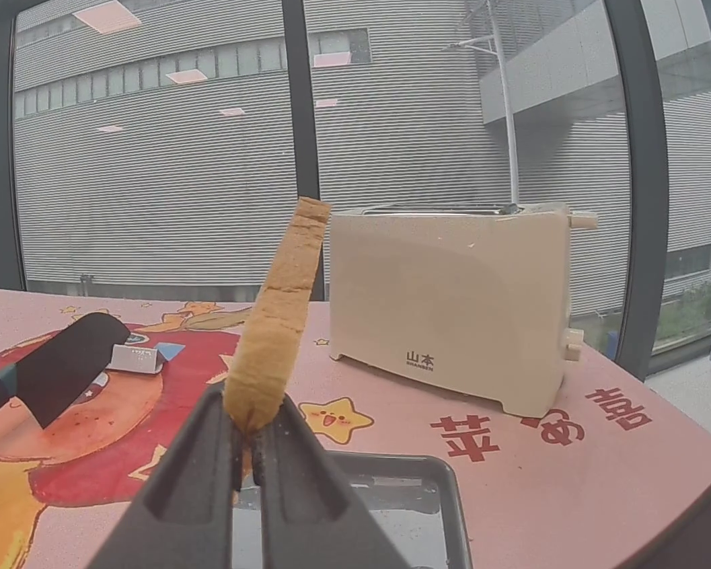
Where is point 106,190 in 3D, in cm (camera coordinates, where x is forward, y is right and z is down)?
(116.7, -102.1, -36.3)

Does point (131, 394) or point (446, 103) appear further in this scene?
point (446, 103)

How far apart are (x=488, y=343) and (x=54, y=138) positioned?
175.2 centimetres

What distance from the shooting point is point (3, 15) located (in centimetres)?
77.0

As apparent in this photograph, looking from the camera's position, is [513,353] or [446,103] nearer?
[513,353]

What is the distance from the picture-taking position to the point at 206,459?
0.065 meters

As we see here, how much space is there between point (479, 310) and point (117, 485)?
0.958 feet

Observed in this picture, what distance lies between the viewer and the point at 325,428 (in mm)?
281

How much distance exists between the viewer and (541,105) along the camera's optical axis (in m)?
1.205

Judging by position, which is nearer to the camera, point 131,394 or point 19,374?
point 19,374

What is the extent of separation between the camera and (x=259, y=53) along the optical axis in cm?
107.6

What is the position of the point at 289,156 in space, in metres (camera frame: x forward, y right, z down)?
(1.193, -0.226, -0.460)

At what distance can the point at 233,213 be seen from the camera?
1.238m

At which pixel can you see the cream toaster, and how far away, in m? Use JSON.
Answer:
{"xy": [453, 297], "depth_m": 0.299}

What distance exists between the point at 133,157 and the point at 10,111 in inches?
31.93

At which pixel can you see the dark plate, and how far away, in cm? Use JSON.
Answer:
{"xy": [399, 512], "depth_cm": 20.2}

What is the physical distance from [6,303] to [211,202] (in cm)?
85.5

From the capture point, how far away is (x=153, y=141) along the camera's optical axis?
113.3 centimetres

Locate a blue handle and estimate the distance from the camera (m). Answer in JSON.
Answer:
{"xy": [8, 392], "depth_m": 0.180}

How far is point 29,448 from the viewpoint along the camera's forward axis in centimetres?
18.9
